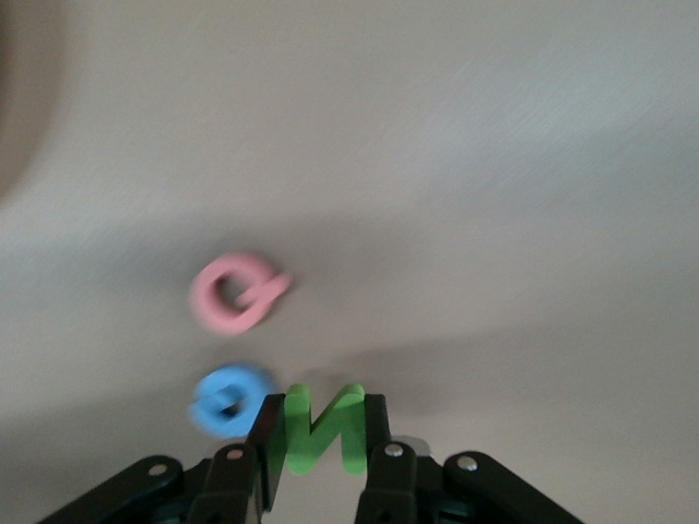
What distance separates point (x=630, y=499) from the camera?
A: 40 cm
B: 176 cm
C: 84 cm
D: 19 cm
D
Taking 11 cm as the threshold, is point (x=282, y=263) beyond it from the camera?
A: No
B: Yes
B
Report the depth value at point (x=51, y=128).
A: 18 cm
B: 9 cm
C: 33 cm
A
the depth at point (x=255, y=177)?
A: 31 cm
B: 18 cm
B
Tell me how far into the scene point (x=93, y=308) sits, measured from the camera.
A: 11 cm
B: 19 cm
B
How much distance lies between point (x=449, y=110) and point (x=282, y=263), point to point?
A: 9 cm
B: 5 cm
A
